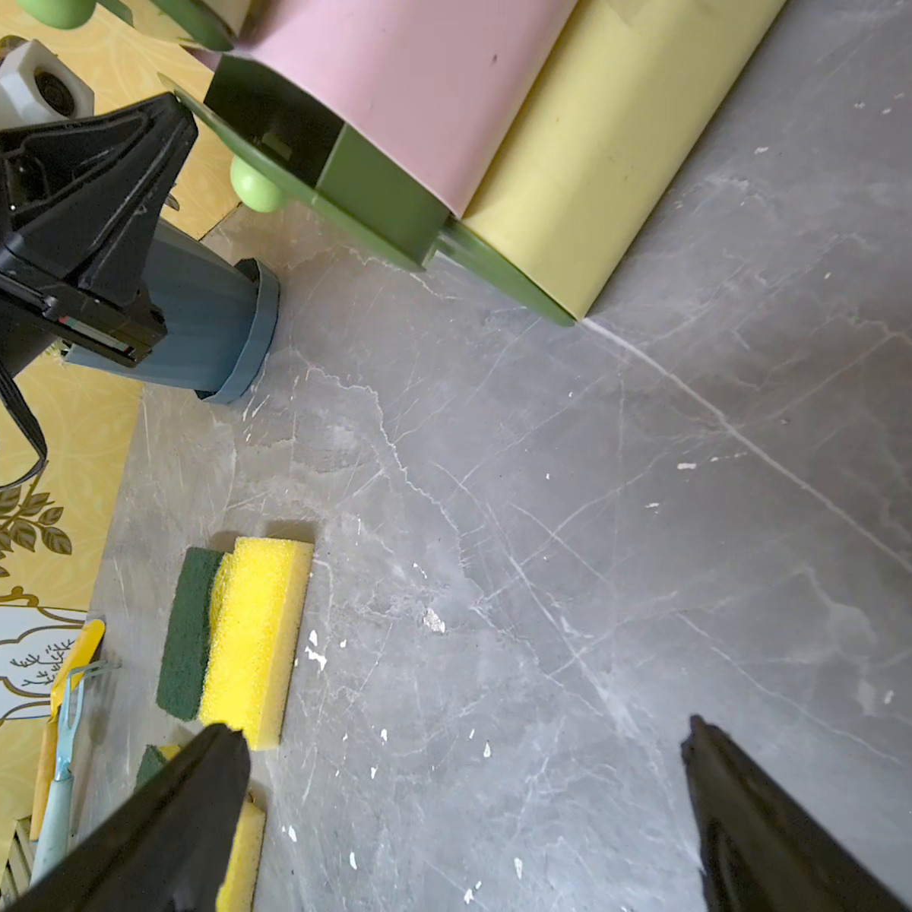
### In the image, should the pale sponge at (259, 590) move up or down to reach the round light green knob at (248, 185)?
up

### If the gripper were moved 100mm forward, would its fingertips stop short of the pale sponge? (yes/no)
yes

### In this frame, does nudging the pale sponge right put more distance between it and the gripper? (yes/no)
no

### is the round light green knob on the right of the claw? (yes/no)
no

### does moving the round light green knob to the pale sponge mean bringing it closer to the camera or farther from the camera?
farther

